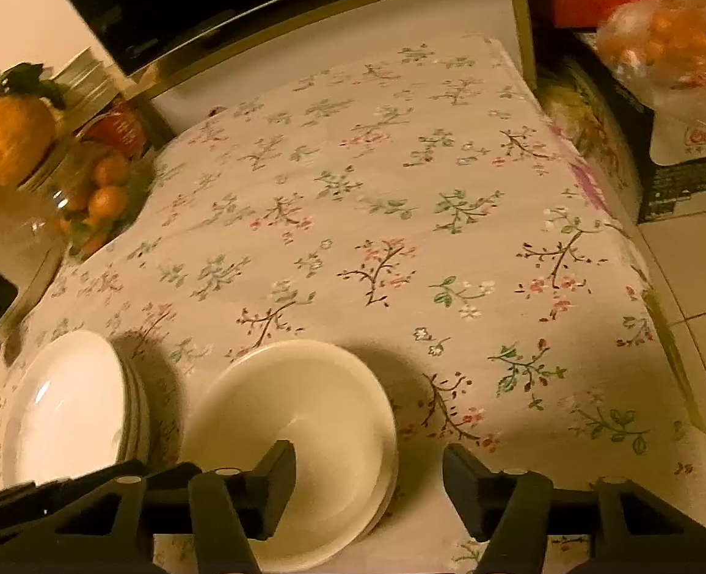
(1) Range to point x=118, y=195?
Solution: about 44.0cm
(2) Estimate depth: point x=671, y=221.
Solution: about 58.3cm
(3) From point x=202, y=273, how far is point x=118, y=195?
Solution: about 17.0cm
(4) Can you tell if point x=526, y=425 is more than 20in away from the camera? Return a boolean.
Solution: false
